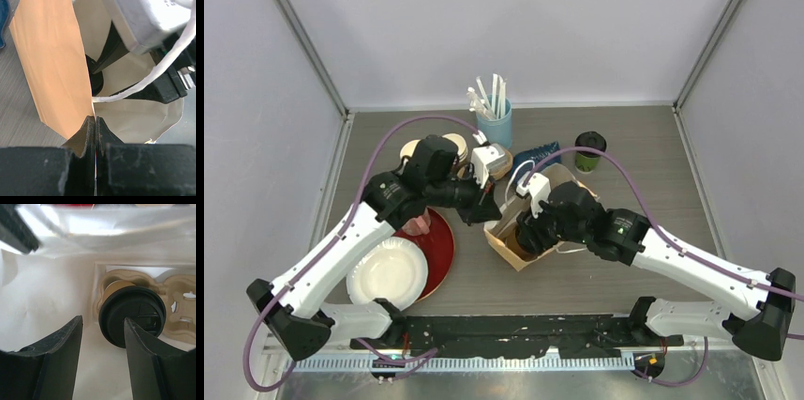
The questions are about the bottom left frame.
the point at 31,214 range from camera: 64 mm.
the point at 67,329 range from camera: 108 mm.
the point at 3,355 range from camera: 41 mm.
the point at 38,376 range from camera: 58 mm.
